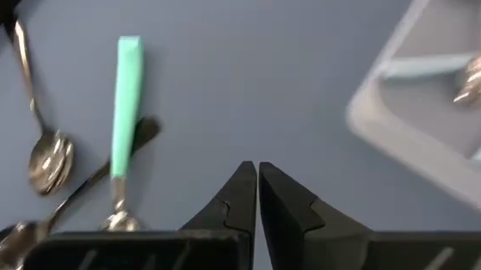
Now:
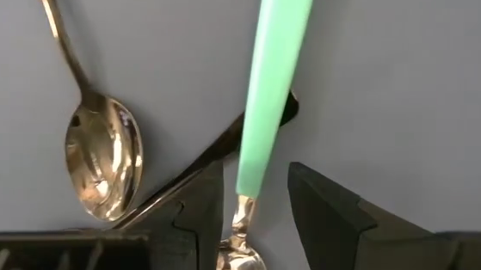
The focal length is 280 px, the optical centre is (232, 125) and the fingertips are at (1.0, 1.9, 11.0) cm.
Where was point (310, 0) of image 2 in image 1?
[141, 71]
